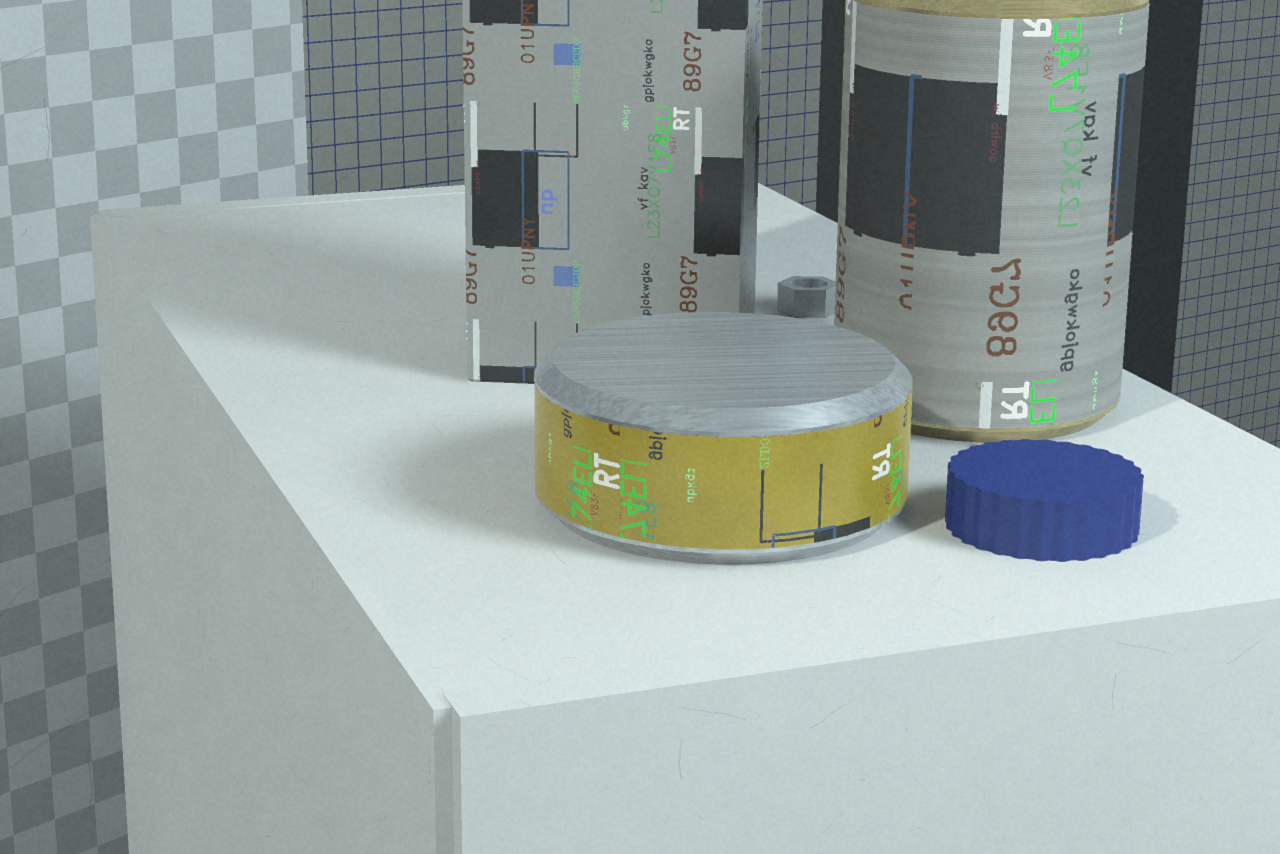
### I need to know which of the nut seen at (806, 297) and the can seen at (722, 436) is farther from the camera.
I think the nut.

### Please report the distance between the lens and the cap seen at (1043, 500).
That's 20.3 inches.

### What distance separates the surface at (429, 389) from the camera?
It's roughly 25.0 inches from the lens.

